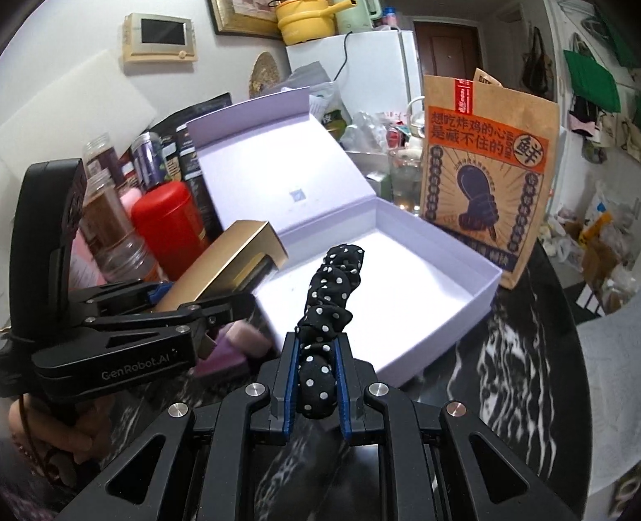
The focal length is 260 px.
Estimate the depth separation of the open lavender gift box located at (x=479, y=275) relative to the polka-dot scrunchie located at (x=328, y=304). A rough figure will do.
12 cm

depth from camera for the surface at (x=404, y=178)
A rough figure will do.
41 cm

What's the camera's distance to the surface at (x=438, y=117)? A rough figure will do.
22 cm

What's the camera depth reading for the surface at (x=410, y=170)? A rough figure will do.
41 cm

